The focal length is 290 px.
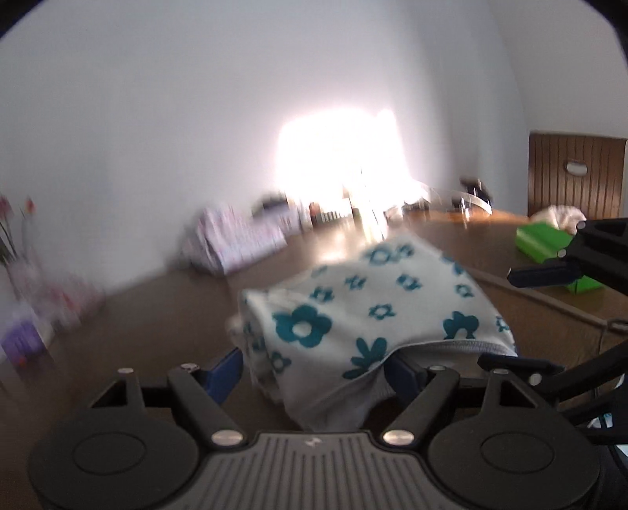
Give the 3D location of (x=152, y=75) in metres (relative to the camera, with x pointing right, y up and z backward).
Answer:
(-0.456, 0.598, -0.581)

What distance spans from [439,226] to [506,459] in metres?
0.55

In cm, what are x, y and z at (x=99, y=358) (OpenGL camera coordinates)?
(-33.7, -11.7, -36.3)

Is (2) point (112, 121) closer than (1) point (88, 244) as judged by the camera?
Yes

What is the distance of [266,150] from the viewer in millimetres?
754

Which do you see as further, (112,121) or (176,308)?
(112,121)

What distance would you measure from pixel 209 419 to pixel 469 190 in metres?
0.66

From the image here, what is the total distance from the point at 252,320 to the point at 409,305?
0.08m

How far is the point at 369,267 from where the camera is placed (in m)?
0.16

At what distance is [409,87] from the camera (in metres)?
0.76

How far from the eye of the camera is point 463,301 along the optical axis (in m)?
0.14

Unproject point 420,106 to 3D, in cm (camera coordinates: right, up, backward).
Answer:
(35.8, 59.0, -79.6)

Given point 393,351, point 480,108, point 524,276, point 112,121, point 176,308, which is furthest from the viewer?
point 480,108

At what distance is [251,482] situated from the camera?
46 millimetres

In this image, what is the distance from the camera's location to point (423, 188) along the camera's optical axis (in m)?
0.90

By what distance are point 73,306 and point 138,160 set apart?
1.435 ft

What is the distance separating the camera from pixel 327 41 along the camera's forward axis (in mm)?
660

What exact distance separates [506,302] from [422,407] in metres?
0.26

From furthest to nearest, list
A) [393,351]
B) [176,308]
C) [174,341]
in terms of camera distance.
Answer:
[176,308], [174,341], [393,351]

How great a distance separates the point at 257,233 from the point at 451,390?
59.3 centimetres

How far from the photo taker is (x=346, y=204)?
770 millimetres

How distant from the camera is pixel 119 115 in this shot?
0.60 meters

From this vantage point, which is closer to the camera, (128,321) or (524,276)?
(524,276)
